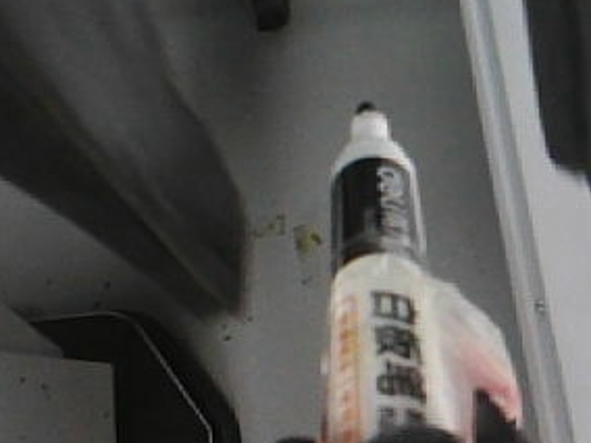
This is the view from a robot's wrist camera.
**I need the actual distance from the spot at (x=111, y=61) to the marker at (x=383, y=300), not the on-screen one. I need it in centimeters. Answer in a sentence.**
The segment joining the spot at (x=111, y=61) and the marker at (x=383, y=300) has a length of 4.7 cm.

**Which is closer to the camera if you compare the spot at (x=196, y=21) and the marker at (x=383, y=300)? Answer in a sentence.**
In this photo, of the spot at (x=196, y=21) and the marker at (x=383, y=300), the one closer to the camera is the marker at (x=383, y=300).

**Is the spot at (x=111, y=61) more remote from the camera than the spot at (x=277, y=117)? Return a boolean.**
False

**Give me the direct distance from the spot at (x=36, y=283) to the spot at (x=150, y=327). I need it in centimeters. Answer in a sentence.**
As the crow flies, the spot at (x=36, y=283) to the spot at (x=150, y=327) is 18.1 cm.

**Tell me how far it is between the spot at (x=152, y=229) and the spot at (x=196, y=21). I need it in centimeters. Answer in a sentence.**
The Euclidean distance from the spot at (x=152, y=229) to the spot at (x=196, y=21) measures 117.8 cm.

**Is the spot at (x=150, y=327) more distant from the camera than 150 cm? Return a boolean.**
False

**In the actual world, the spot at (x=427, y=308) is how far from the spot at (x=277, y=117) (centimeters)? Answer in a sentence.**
The distance from the spot at (x=427, y=308) to the spot at (x=277, y=117) is 110.8 cm.

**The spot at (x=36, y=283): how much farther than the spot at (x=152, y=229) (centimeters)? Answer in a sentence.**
Behind the spot at (x=152, y=229), at a greater camera distance, sits the spot at (x=36, y=283), by 103.2 cm.

